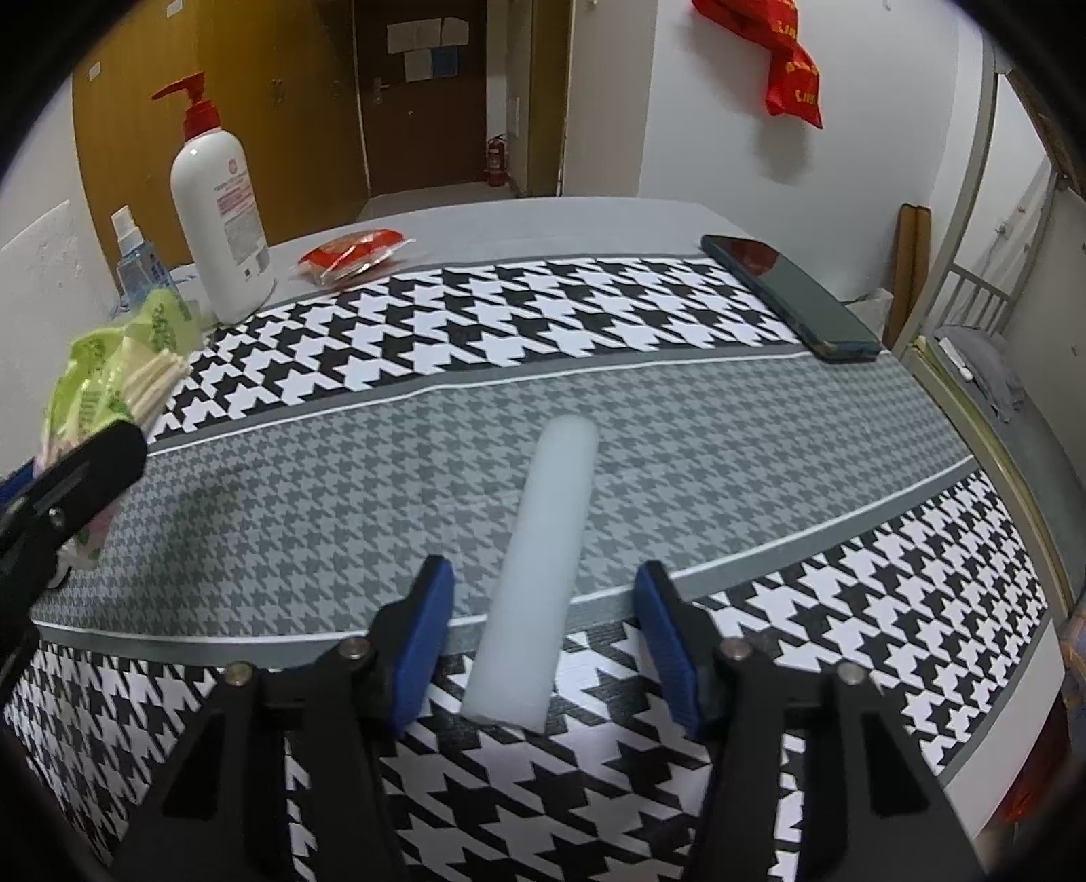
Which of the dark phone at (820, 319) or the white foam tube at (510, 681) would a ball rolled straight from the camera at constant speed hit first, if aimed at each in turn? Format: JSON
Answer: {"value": "the white foam tube"}
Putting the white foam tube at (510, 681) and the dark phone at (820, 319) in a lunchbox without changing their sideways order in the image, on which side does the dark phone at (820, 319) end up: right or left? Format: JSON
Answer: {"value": "right"}
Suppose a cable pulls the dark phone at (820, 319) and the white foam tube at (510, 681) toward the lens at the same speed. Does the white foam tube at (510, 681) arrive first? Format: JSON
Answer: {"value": "yes"}
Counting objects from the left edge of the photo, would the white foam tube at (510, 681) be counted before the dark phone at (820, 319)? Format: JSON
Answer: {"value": "yes"}
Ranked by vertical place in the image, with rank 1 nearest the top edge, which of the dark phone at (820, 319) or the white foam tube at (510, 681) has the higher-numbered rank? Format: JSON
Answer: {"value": "the white foam tube"}
